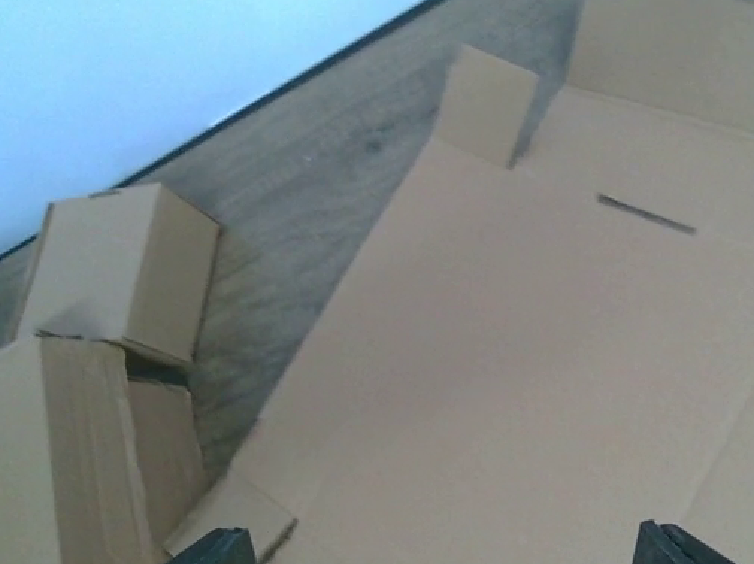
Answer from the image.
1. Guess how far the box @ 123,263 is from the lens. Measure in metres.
0.378 metres
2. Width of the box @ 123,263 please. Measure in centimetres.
12.1 centimetres
